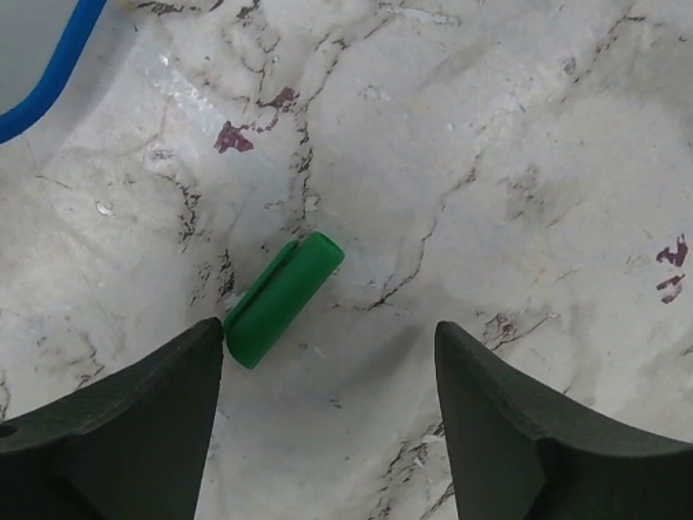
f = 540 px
> The green marker sideways from the fingers: how far? [millimeters]
7 millimeters to the left
> Forward distance along the gripper's pointing direction, fingertips to the green marker? [millimeters]
12 millimeters
